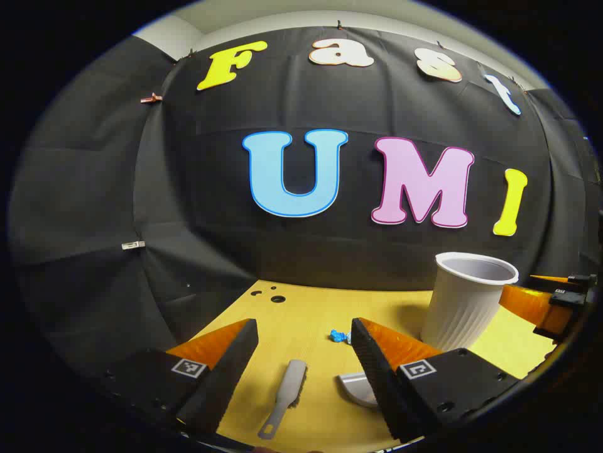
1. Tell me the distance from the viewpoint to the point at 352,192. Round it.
Estimated at 61 cm.
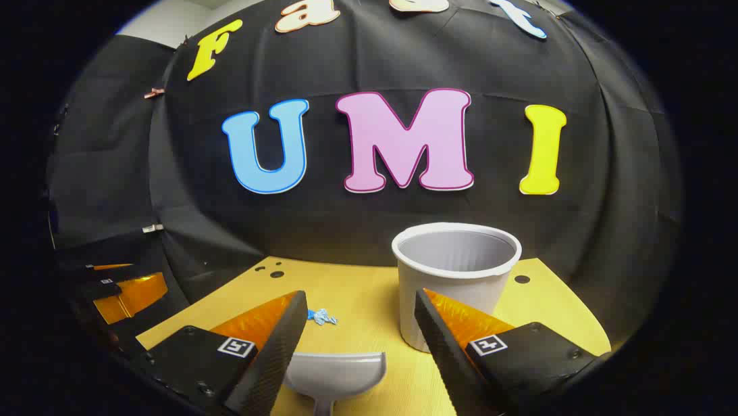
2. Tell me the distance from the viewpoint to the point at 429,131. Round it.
Estimated at 52 cm.
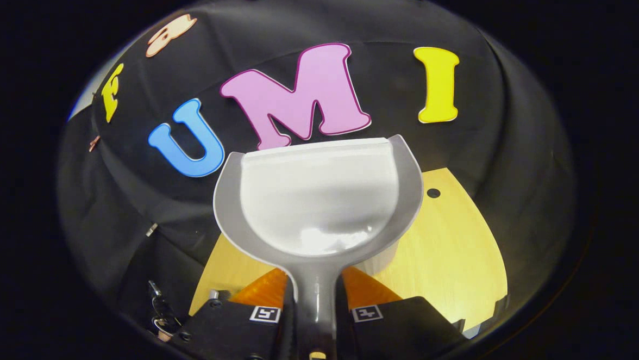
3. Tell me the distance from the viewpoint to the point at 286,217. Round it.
Estimated at 16 cm.
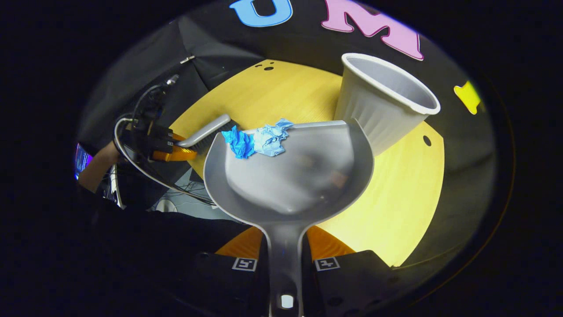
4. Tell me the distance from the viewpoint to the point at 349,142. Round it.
Estimated at 16 cm.
